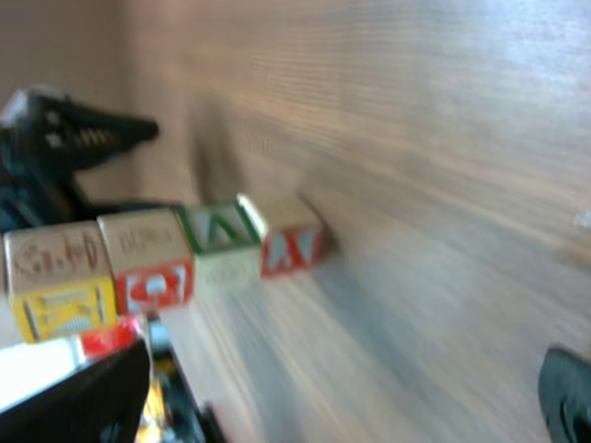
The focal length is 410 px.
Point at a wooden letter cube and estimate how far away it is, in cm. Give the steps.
Location: (58, 265)
Opposite edges: (50, 226), (68, 332)
Size in pixels = √((68 - 50)² + (332 - 226)²) = 108 px
Physical size ≈ 4.0 cm
Depth = focal length × physical size / size in pixels = 410 × 4.0 / 108 = 15.2 cm
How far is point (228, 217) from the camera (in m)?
0.18
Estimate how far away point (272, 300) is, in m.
0.26
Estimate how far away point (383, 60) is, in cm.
14.4
